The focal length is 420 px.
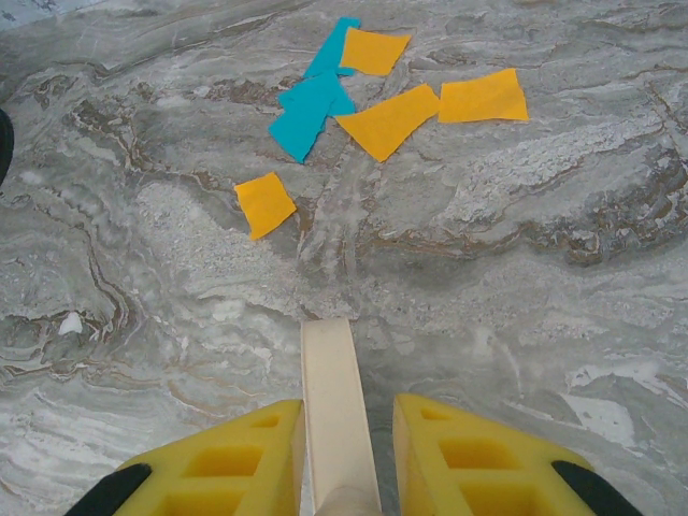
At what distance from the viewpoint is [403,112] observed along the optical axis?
12.80 inches

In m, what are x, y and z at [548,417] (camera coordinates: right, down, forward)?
(0.109, 0.085, 0.222)

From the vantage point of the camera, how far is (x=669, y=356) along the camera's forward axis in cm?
22.0

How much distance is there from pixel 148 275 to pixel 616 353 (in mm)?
317

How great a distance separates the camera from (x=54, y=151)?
16.24 inches

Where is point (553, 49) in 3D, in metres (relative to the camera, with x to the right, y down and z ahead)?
(0.158, -0.159, 0.317)

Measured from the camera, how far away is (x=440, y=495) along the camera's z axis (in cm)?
5.6

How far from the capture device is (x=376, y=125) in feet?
1.070

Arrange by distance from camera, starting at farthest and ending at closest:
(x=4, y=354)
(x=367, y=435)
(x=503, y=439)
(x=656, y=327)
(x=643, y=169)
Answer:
(x=4, y=354) → (x=643, y=169) → (x=656, y=327) → (x=367, y=435) → (x=503, y=439)

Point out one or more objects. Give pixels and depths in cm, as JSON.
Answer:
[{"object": "scraps", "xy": [385, 124], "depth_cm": 32.4}, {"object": "cream brush", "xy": [335, 398], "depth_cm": 15.4}]

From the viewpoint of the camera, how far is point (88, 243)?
0.352m

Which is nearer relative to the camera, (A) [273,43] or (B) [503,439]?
(B) [503,439]

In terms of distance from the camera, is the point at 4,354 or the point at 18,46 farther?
the point at 18,46

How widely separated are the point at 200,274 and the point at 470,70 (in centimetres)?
26.1

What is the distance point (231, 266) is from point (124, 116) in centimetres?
22.0

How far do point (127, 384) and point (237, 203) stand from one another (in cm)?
15.2

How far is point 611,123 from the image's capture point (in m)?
0.281

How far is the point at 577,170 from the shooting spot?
27.4cm
